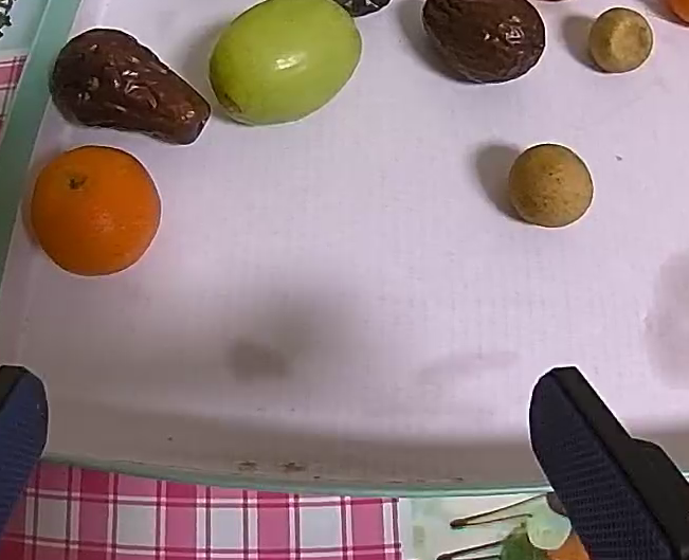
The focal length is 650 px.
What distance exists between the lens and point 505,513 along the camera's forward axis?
0.177m

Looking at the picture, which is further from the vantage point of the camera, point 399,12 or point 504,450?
point 399,12

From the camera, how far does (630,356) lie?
19.1 cm

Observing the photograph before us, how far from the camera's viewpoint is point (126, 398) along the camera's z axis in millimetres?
182

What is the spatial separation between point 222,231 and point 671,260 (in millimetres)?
150

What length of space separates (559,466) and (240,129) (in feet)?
0.510

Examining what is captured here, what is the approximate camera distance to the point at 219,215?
0.662 feet

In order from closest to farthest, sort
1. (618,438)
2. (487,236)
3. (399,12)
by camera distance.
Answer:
(618,438)
(487,236)
(399,12)

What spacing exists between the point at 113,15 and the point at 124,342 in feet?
0.438

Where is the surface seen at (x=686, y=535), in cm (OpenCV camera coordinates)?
(4.3, 3.3, 7.0)

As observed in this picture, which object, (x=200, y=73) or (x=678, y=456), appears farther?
(x=200, y=73)

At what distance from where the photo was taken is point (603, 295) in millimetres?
197

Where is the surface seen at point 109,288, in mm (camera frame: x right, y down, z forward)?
(-73, 4, 193)

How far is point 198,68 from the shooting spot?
222 mm

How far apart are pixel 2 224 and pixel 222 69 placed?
0.275ft

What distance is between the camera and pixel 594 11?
0.239m

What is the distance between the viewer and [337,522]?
0.572ft

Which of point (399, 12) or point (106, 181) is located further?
point (399, 12)

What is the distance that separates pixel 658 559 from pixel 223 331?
14.3 centimetres

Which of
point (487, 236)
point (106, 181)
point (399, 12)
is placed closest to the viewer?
point (106, 181)

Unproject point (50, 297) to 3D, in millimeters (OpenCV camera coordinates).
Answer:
(-92, 7, 190)

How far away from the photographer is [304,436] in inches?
7.13

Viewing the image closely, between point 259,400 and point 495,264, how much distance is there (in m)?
0.083
